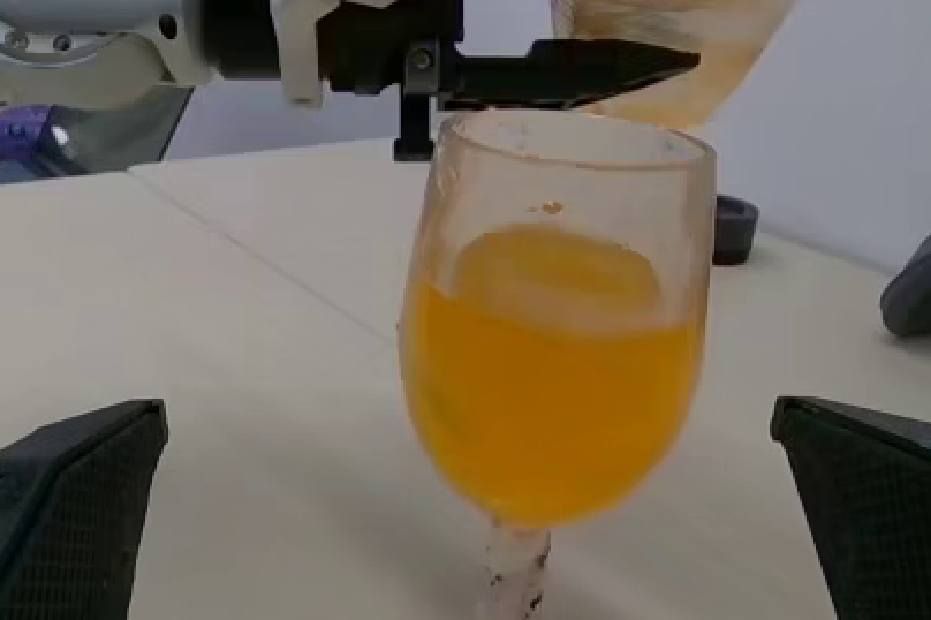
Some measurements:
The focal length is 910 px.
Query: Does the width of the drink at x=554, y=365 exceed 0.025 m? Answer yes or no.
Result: Yes.
